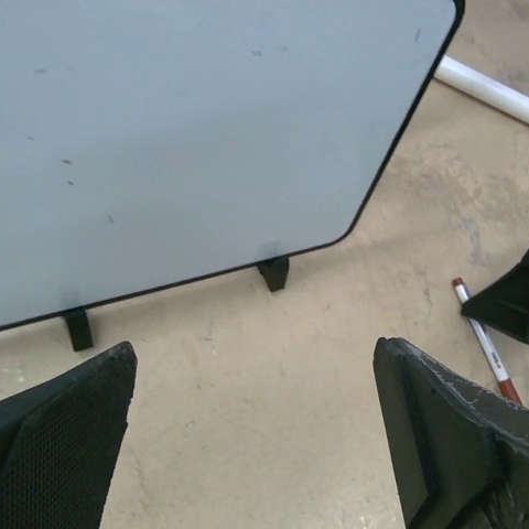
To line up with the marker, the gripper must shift right.
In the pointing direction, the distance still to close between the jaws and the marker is six inches.
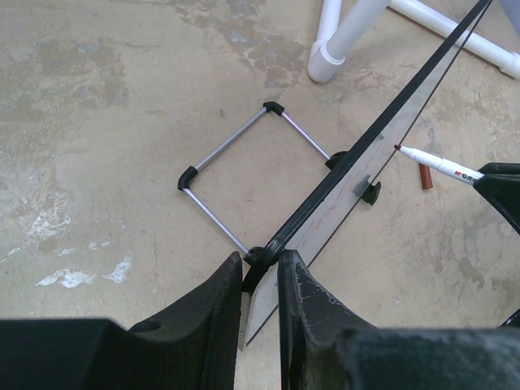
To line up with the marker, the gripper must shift right.
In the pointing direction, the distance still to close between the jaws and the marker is four inches.
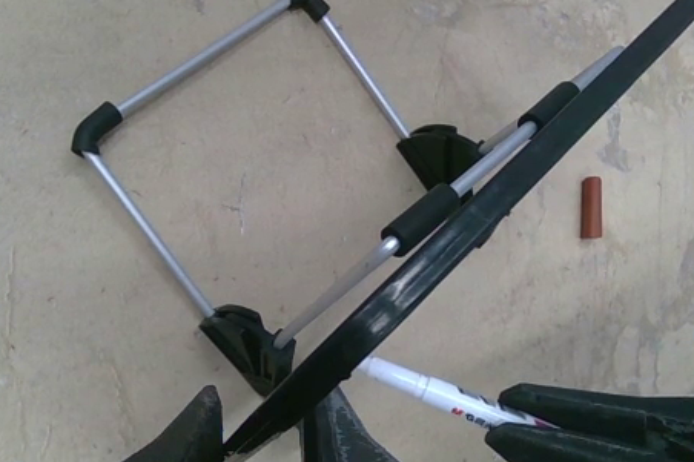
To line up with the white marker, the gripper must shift right.
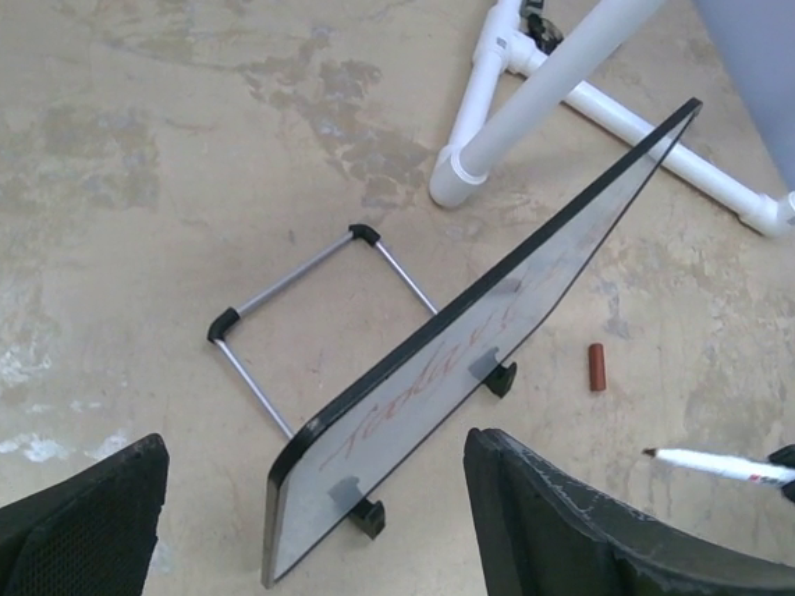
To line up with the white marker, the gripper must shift right.
